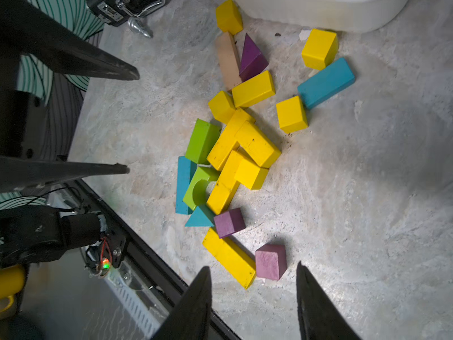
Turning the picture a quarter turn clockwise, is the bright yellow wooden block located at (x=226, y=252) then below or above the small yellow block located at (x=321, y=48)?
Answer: above
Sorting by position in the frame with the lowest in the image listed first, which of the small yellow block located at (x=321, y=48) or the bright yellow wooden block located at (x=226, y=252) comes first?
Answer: the bright yellow wooden block
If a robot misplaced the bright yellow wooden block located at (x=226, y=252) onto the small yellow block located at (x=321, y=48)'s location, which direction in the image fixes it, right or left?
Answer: left
